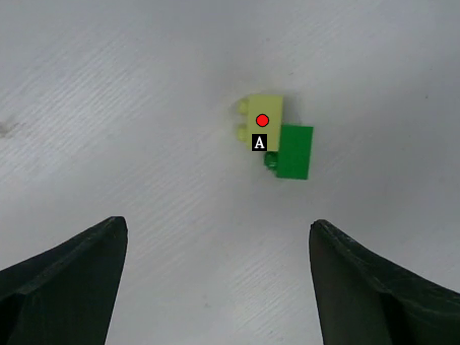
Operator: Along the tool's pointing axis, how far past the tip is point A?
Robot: 0.089 m ahead.
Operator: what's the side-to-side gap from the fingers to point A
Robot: Maybe 0.024 m to the right.
